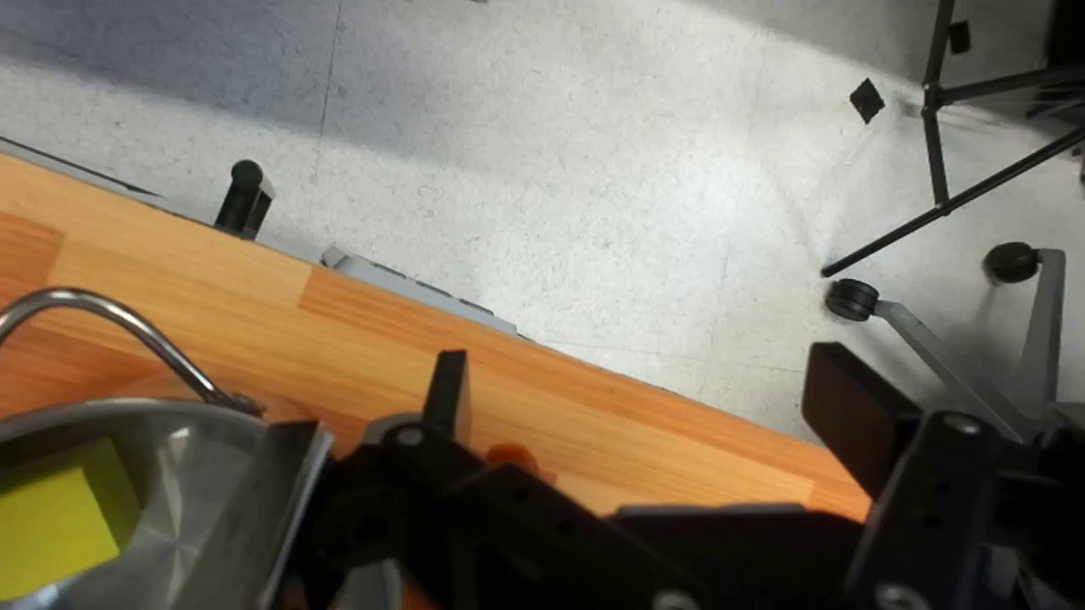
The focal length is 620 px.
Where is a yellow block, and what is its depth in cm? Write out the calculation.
Position in the image: (54, 530)
Edges: (36, 469), (78, 573)
Apparent size = sqrt((78 - 36)**2 + (573 - 469)**2) = 112 px
Real size ~ 3.1 cm
Distance = focal length * real size / apparent size = 620 * 3.1 / 112 = 17.2 cm
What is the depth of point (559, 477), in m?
0.253
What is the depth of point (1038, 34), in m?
1.179
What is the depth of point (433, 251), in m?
0.824
